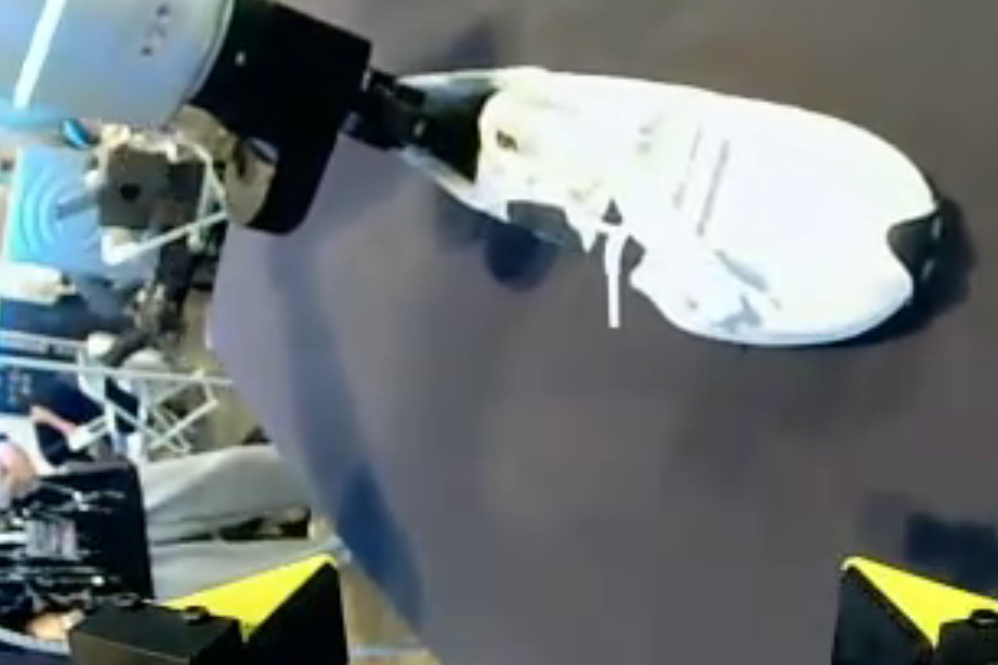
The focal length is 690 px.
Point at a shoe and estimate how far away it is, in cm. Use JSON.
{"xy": [783, 227], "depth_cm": 24.7}
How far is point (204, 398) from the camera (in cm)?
345.8
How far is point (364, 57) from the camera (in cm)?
30.6
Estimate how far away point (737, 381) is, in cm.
32.5
